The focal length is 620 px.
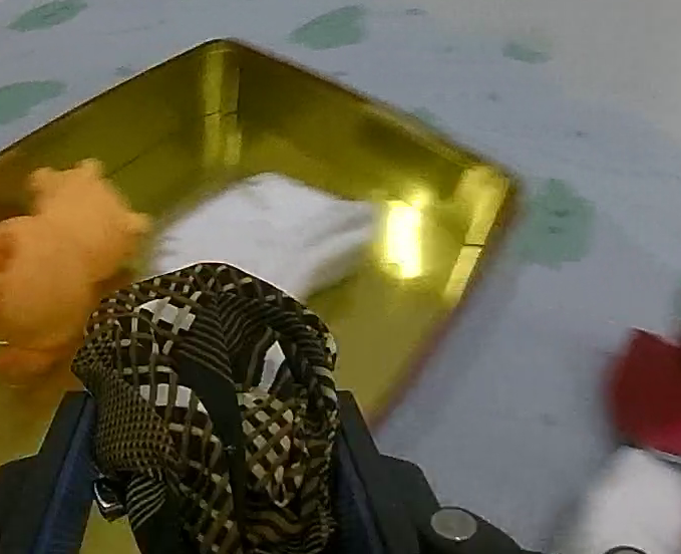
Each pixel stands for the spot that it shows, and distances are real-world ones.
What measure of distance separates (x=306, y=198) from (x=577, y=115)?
0.229m

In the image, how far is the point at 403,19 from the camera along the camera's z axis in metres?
0.437

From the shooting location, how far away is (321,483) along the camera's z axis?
4.00 inches

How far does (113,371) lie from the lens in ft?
0.359

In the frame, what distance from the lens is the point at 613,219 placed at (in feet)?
1.076

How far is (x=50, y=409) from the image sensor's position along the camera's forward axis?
20.8cm

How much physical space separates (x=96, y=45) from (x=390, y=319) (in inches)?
10.97

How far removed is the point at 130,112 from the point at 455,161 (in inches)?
5.99

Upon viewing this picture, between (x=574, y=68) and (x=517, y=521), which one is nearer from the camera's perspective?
(x=517, y=521)

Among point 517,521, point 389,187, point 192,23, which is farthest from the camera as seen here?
point 192,23

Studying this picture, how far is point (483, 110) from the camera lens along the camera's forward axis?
14.82 inches

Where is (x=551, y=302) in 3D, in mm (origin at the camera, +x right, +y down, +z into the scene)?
(101, 13, 283)

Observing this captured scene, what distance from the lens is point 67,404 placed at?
0.102 meters

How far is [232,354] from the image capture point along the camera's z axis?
4.55 inches

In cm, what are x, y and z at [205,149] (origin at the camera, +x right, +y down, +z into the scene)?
(-7.0, -6.7, 31.4)

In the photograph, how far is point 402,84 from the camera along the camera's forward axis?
38.2cm

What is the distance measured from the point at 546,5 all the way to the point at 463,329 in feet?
0.911

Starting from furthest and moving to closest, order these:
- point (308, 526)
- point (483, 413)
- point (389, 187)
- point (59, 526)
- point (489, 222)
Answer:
point (389, 187) → point (489, 222) → point (483, 413) → point (308, 526) → point (59, 526)

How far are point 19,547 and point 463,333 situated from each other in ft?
0.717

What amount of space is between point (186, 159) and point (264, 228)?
0.089m

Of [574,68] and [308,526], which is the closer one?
[308,526]

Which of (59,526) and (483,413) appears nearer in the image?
(59,526)

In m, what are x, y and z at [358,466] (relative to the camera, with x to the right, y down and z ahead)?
(0.004, 0.030, 0.097)
